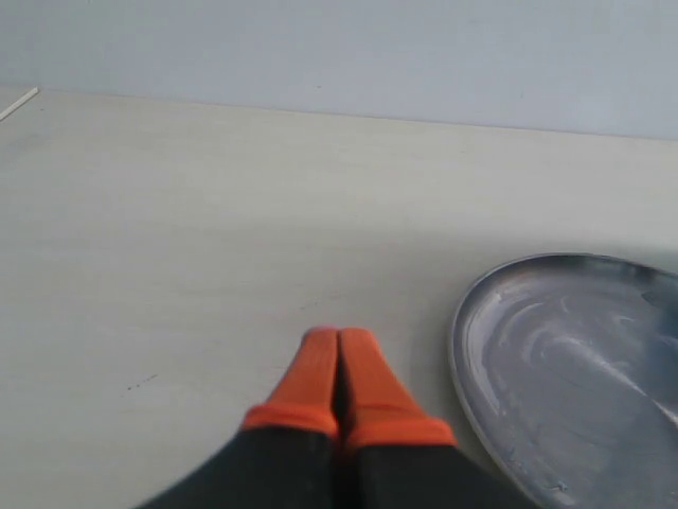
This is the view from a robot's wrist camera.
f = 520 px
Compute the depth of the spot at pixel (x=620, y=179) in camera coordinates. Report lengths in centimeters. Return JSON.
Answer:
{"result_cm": 56.6}
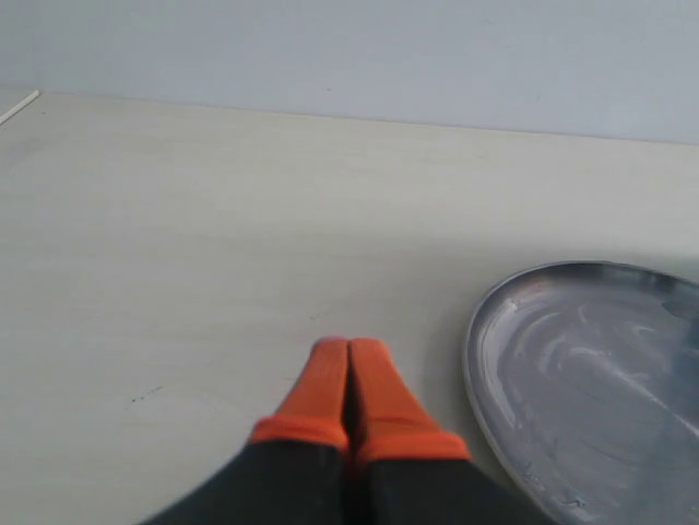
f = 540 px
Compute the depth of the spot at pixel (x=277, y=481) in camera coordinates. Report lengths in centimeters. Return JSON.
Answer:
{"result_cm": 6.6}
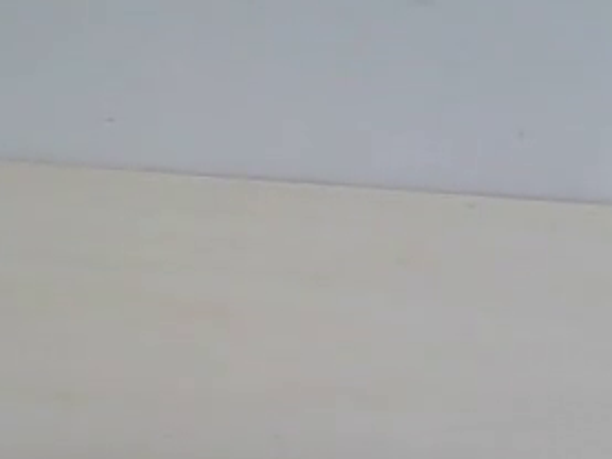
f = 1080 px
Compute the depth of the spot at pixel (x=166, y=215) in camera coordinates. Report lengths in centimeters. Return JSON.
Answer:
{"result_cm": 63.3}
